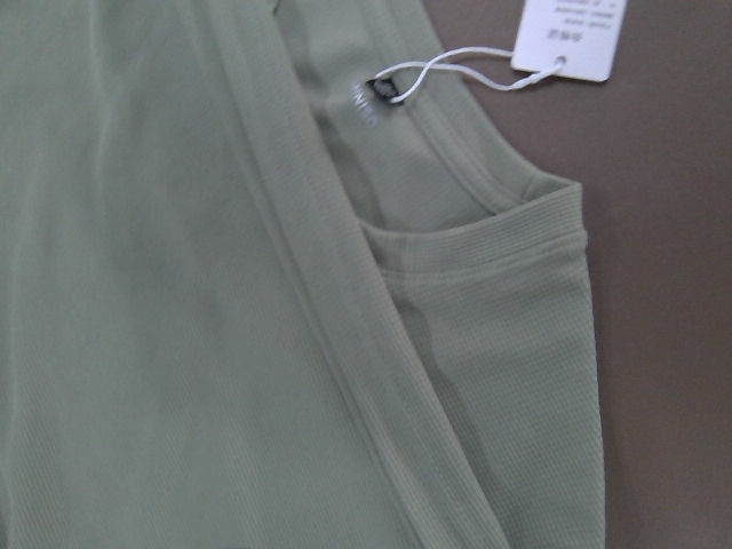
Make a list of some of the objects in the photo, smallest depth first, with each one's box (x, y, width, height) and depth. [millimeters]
- white paper tag: [511, 0, 116, 81], 224 mm
- green tank top: [0, 0, 604, 549], 256 mm

